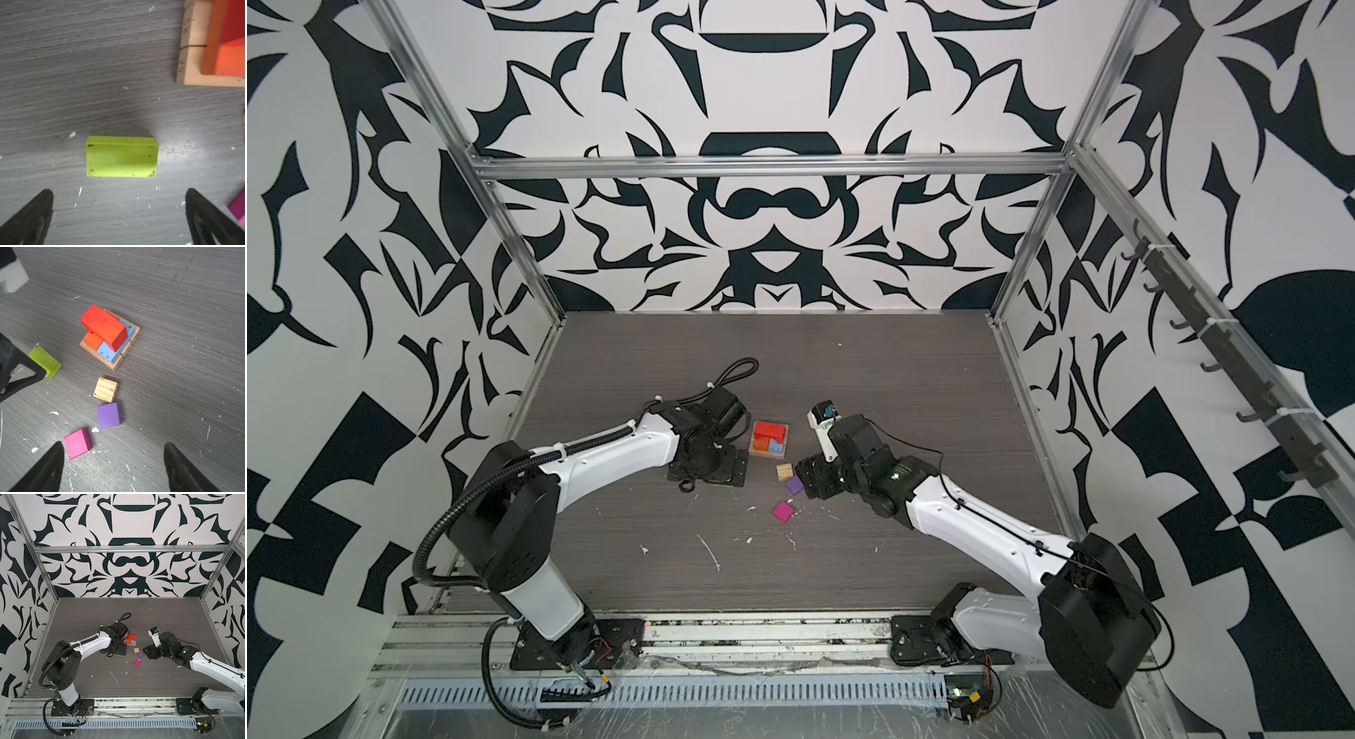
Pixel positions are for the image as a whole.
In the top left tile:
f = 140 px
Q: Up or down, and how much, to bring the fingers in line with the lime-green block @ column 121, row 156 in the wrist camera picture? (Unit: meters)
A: 0.009 up
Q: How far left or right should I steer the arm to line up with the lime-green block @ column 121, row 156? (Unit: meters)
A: 0.006 to the right
